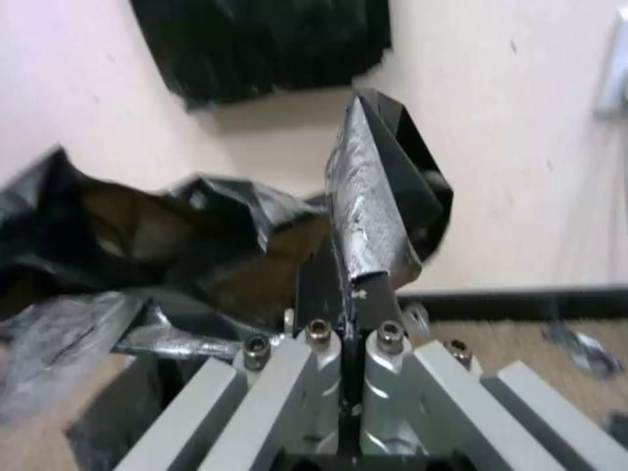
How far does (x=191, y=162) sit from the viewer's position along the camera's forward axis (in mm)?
546

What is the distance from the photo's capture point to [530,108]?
405 millimetres

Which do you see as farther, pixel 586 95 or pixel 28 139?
pixel 28 139

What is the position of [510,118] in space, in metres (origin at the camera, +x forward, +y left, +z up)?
(0.416, -0.258, 0.117)

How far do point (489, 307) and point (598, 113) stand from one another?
276mm

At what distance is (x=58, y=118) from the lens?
1.785 ft

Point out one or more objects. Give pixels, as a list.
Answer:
- bag (366, 209)

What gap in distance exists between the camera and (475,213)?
1.631ft

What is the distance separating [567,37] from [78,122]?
28.53 inches

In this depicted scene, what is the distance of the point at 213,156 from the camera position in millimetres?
532

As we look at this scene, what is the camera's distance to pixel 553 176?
445mm

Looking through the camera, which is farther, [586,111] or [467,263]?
[467,263]

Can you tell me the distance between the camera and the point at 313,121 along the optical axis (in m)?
0.47

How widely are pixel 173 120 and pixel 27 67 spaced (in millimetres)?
242

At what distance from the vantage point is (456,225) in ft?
1.68

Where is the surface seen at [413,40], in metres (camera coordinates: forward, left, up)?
(0.388, -0.120, 0.181)

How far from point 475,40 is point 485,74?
1.39 inches
